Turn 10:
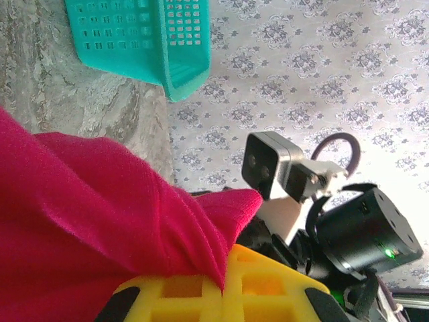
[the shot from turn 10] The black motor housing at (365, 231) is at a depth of 0.206 meters.
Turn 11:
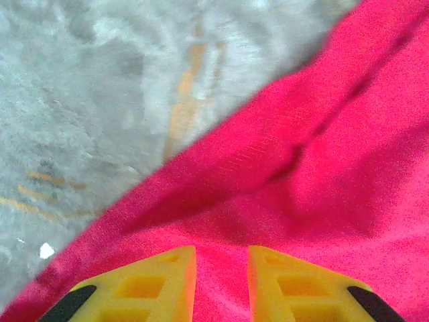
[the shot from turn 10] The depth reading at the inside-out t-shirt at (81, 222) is 0.066 meters.
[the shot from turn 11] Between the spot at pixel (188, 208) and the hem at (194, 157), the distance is 0.022 meters.
